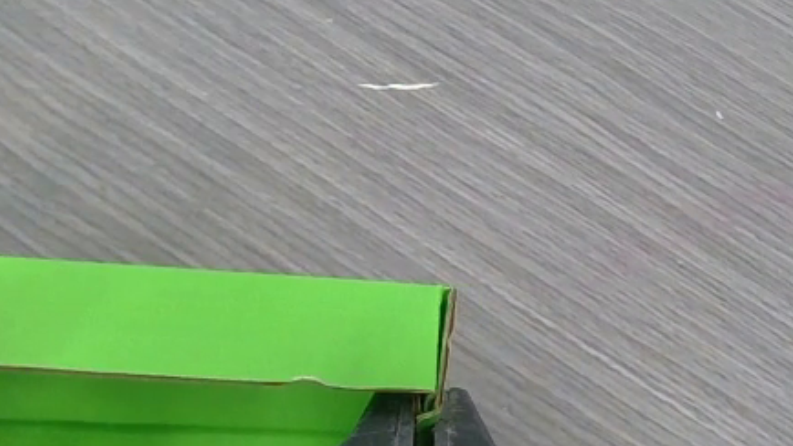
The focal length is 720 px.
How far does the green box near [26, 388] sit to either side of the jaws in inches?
3.5 inches to the left
